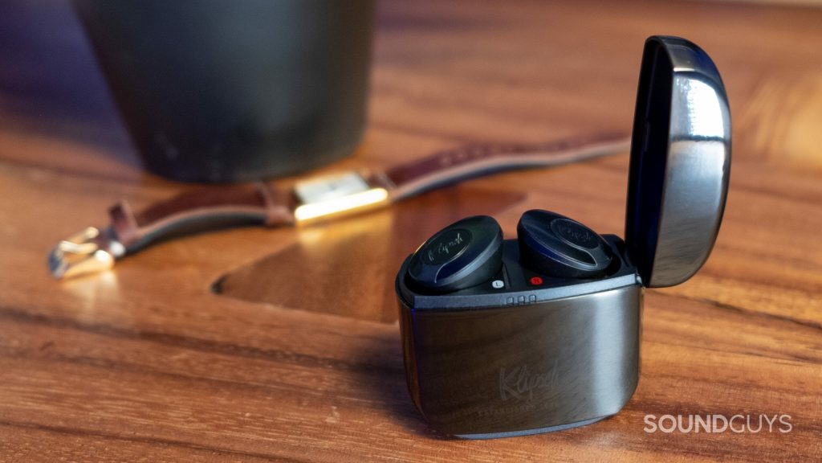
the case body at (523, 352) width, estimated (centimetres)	4.3
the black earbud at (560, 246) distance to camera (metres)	0.223
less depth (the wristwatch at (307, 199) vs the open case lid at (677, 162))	open case lid
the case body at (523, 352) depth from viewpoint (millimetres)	222
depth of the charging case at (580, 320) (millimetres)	221
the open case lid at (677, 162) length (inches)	1.7
